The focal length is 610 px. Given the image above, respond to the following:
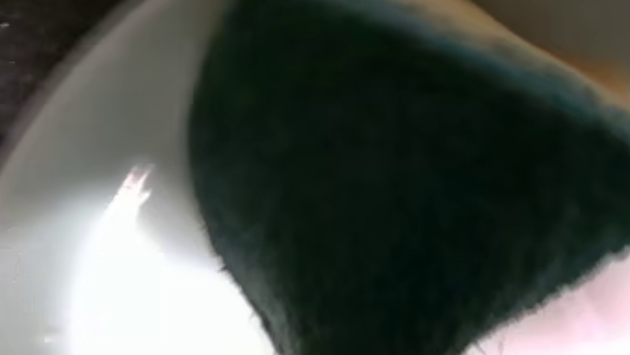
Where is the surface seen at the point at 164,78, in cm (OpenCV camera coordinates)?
(-2.3, -1.5, 9.5)

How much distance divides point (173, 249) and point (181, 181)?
0.043 ft

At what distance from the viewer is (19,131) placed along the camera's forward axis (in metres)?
0.10

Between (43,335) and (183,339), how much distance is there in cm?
2.6

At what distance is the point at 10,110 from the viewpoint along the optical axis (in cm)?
9.7

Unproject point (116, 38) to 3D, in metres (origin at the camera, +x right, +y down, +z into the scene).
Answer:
(-0.029, -0.021, 0.092)

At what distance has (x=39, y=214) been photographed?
4.08 inches

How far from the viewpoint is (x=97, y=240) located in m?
0.10

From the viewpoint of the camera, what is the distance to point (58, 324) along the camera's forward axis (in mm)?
111

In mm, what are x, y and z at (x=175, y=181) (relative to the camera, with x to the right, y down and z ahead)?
(-23, 1, 100)

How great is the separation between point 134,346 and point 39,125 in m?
0.04

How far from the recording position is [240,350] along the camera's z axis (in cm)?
11.1

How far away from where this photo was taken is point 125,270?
4.22 inches

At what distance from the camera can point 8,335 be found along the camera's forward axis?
11.2cm

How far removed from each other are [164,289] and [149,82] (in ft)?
0.12

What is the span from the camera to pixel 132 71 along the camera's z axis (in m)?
0.09
